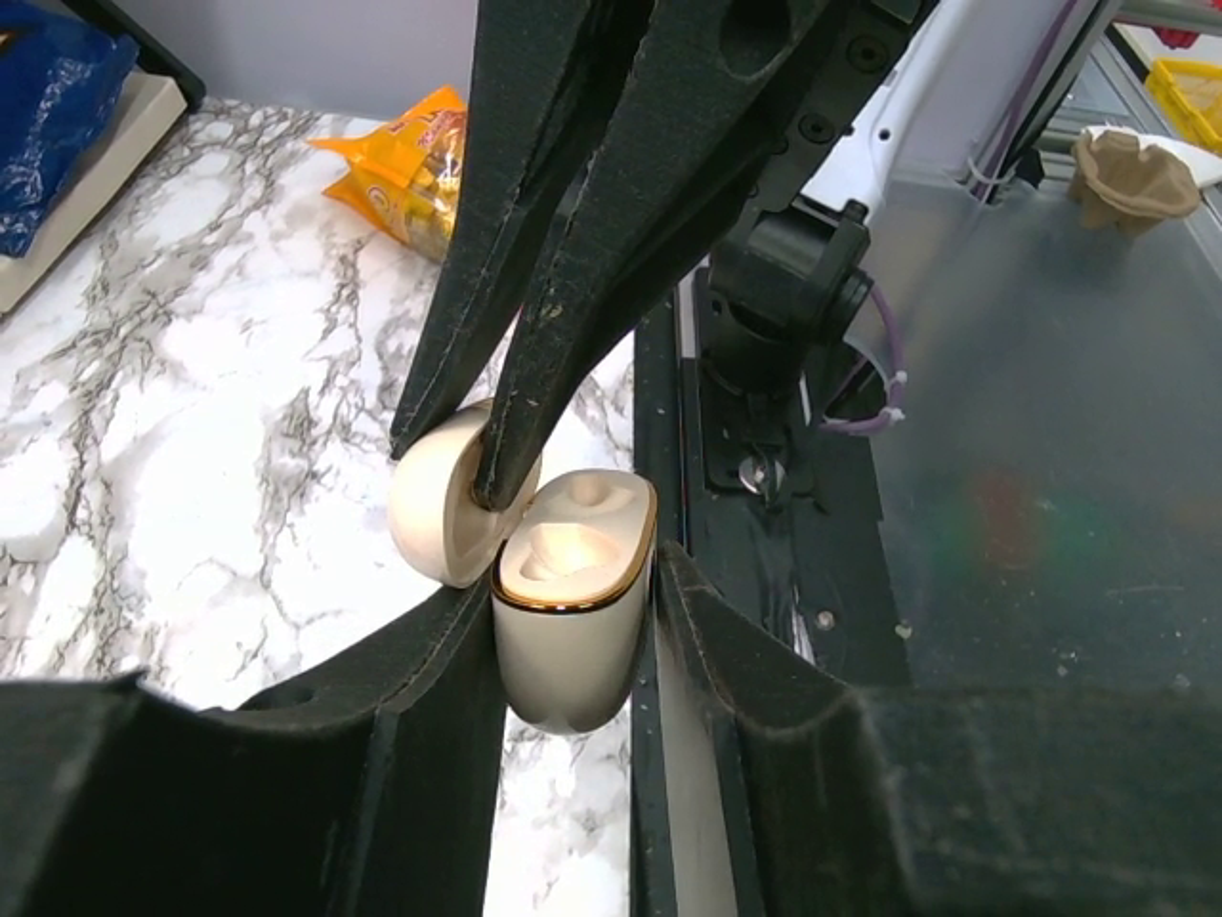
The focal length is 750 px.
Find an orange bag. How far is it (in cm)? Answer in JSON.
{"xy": [401, 182], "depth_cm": 49.7}
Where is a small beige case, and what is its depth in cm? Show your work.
Pixel: (569, 583)
Edges: (493, 591), (643, 608)
Size in pixels = √((643 - 493)² + (608 - 591)²) = 151 px
Actual size ≈ 2.2 cm
Depth = focal length · actual size / size in pixels = 750 · 2.2 / 151 = 10.9 cm
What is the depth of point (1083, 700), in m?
0.034
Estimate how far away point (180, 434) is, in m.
0.434
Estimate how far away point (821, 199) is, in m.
0.389
